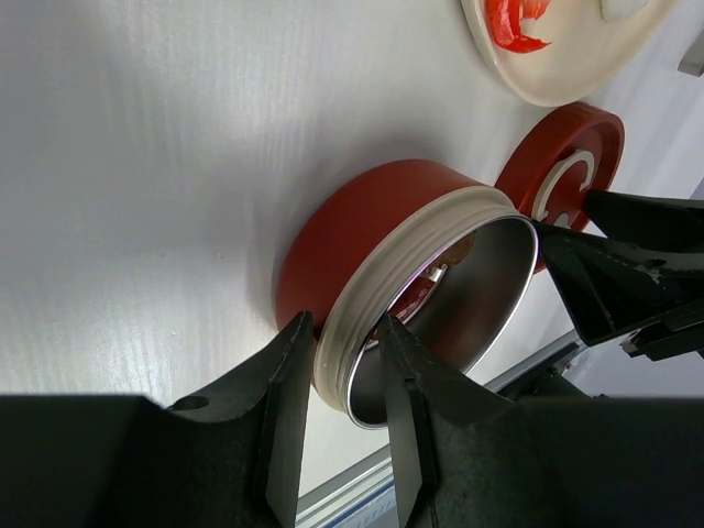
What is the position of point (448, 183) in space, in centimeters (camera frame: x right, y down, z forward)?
(3.5, -3.1, 15.8)

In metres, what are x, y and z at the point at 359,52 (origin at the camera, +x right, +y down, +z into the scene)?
(0.002, -0.073, 0.144)

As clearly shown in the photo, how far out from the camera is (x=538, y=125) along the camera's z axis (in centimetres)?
23.8

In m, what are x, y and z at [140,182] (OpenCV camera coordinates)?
(-0.061, -0.025, 0.123)

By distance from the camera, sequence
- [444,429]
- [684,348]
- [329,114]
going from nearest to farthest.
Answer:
[444,429] < [329,114] < [684,348]

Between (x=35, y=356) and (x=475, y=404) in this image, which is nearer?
(x=475, y=404)

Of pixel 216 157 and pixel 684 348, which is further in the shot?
pixel 684 348

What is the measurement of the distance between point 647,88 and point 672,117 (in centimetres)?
9.5

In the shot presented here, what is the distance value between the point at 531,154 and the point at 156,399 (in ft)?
0.729

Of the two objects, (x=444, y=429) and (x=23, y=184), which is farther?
(x=23, y=184)

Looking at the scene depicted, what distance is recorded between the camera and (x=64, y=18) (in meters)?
0.093

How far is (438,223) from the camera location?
0.141 m

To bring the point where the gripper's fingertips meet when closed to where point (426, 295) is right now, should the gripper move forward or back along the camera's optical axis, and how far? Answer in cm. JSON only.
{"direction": "forward", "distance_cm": 8.7}

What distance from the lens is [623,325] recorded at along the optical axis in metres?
0.236

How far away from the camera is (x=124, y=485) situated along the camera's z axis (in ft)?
0.103

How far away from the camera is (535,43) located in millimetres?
173

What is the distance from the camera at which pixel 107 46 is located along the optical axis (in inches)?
3.97

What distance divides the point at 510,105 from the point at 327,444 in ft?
0.790

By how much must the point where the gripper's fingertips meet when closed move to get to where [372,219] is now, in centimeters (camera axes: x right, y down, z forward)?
(0.8, -3.6, 0.1)

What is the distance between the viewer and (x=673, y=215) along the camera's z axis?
0.839ft

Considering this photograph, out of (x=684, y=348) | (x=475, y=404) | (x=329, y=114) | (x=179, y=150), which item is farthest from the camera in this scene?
(x=684, y=348)

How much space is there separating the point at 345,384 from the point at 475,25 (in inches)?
5.45

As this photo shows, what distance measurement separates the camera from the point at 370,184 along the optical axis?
0.166 m

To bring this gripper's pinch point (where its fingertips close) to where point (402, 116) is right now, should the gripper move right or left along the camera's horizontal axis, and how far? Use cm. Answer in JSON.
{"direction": "right", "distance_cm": 2.1}

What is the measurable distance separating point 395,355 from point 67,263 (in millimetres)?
97

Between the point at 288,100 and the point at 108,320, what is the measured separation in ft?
0.306

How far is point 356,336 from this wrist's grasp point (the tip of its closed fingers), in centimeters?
1.2
